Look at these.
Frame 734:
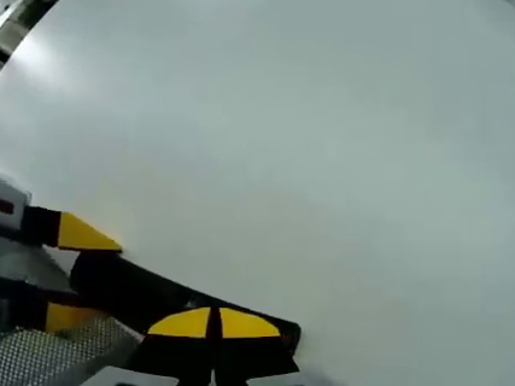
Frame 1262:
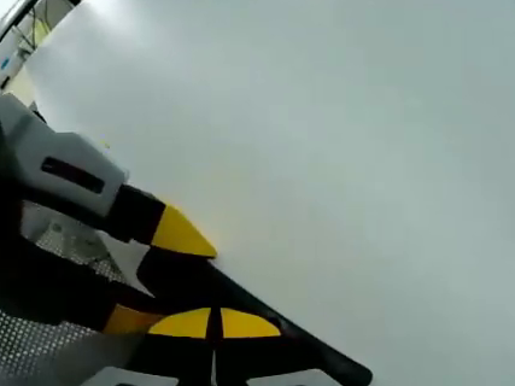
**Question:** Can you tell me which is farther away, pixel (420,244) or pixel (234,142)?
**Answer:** pixel (234,142)

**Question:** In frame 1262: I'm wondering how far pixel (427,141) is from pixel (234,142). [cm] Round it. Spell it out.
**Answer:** fourteen centimetres

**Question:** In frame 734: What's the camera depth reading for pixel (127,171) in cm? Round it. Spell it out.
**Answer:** seventeen centimetres

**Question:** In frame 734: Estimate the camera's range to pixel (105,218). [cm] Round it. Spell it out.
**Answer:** sixteen centimetres

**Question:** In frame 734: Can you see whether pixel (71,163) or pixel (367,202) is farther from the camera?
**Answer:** pixel (71,163)

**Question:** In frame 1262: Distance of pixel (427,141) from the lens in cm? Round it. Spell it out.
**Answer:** fourteen centimetres

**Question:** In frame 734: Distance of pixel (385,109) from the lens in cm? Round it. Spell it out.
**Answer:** sixteen centimetres

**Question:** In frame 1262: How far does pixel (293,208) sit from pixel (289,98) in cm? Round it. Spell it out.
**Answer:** eight centimetres

